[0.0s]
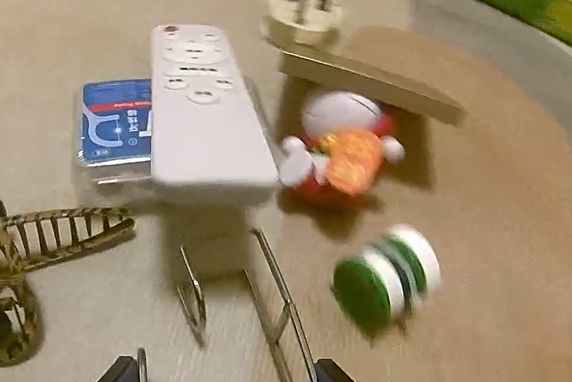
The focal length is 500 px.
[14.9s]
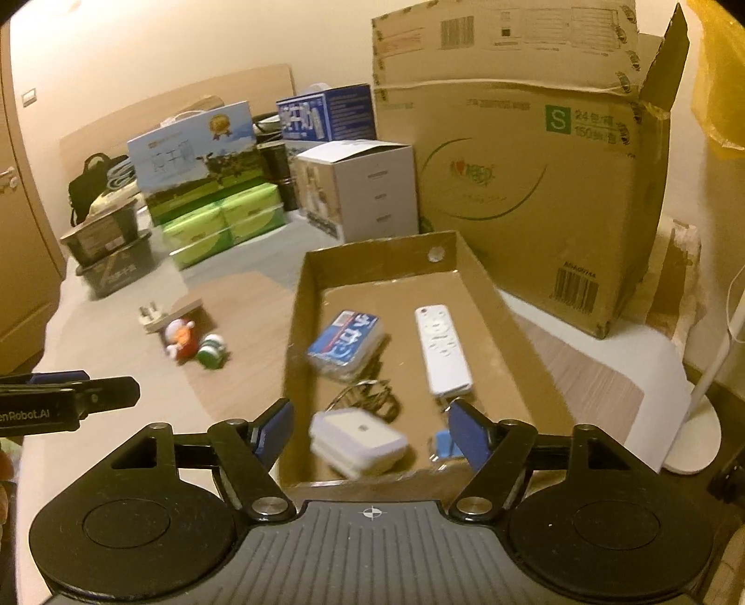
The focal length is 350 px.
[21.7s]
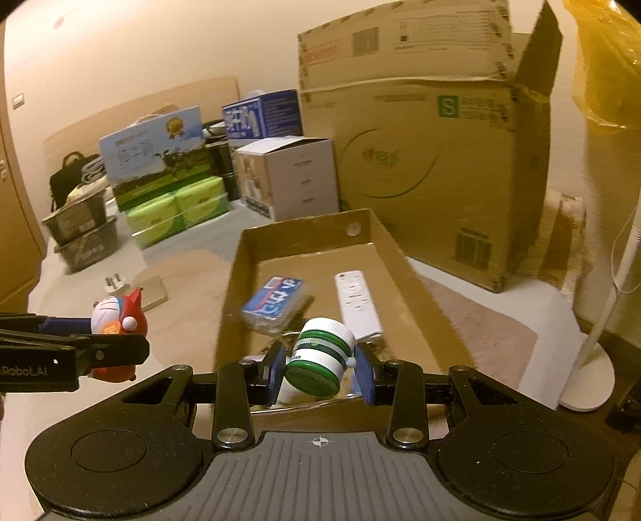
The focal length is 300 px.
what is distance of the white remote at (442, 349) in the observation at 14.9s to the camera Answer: 34.8 cm
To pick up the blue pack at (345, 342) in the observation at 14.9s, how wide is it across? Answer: 5.9 cm
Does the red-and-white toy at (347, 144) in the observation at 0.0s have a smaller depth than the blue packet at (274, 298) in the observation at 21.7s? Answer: Yes
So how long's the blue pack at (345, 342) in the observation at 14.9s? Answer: 8.6 cm
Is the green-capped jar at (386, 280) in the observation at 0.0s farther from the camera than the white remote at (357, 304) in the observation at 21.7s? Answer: No
